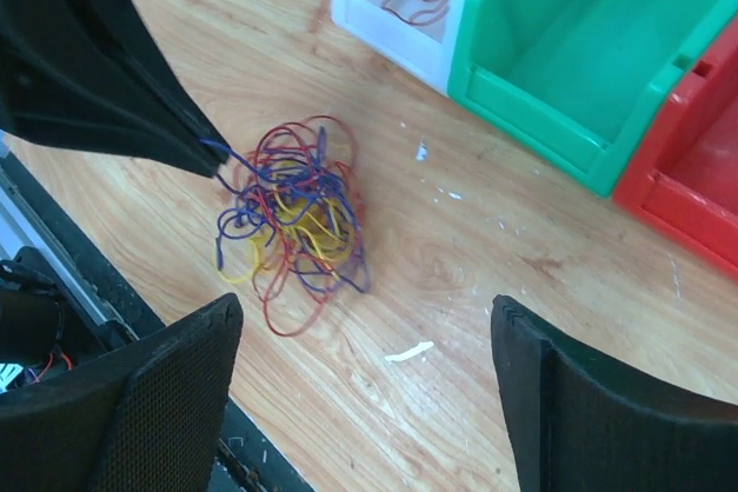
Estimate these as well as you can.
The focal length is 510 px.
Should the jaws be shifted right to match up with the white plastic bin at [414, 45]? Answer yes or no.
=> Yes.
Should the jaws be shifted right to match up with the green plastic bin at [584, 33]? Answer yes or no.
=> Yes.
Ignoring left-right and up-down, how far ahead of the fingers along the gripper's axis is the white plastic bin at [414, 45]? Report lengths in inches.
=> Roughly 9.0 inches ahead of the tips.
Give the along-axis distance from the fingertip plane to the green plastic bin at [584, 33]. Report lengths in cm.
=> About 23.3 centimetres.
